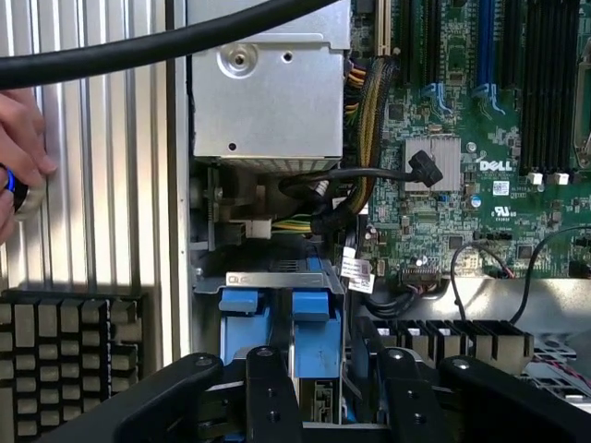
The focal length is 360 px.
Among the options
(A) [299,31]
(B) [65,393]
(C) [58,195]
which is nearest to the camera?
(A) [299,31]

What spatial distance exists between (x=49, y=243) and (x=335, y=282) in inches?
11.24

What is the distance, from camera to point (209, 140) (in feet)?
0.495

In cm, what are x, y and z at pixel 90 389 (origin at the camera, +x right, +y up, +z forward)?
(-16.9, -13.6, 29.7)

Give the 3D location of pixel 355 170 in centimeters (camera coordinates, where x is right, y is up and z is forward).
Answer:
(3.6, 3.2, 21.3)

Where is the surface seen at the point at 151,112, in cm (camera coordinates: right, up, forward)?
(-12.6, 9.9, 31.7)

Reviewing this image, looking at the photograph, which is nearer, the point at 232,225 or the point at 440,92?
the point at 232,225

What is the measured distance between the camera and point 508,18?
28.3 centimetres

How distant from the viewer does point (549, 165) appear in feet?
0.949

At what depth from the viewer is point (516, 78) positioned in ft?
0.931

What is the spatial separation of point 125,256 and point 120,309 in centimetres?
5.3

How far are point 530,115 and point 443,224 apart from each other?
0.111m

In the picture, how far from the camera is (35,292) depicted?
314mm

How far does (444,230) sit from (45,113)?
361mm

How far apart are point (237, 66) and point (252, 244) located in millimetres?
108

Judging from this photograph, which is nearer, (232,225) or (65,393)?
(232,225)

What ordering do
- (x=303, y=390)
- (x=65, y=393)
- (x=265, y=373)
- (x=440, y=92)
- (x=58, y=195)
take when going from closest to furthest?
1. (x=265, y=373)
2. (x=303, y=390)
3. (x=440, y=92)
4. (x=65, y=393)
5. (x=58, y=195)

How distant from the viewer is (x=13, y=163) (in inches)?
11.12

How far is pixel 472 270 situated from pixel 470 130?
0.381 feet

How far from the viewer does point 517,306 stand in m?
0.314

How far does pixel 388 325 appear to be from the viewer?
253mm

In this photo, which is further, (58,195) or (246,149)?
(58,195)

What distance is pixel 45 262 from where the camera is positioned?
12.99 inches
